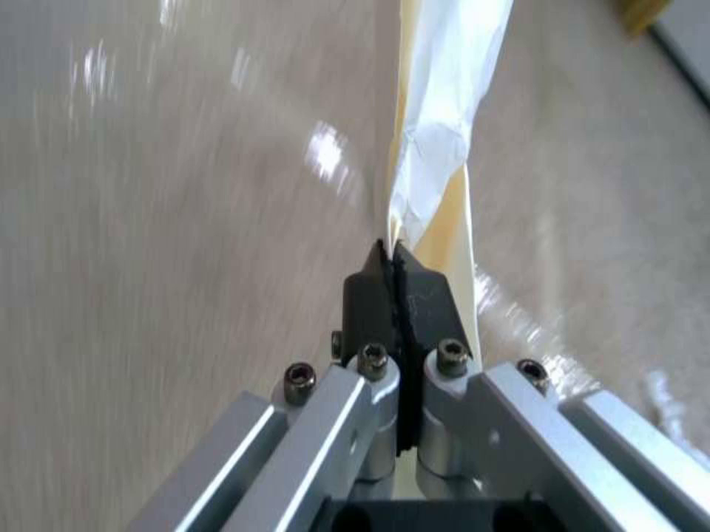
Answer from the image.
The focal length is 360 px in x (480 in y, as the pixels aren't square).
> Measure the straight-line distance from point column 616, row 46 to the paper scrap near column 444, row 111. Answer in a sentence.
That's roughly 177.8 cm.
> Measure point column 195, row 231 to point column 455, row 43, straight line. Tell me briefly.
Roughly 23.7 cm.
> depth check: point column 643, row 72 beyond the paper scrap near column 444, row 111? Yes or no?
Yes
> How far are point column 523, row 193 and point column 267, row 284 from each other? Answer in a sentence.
I'd say 47.6 cm.
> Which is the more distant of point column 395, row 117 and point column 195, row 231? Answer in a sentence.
Point column 195, row 231 sits farther back.
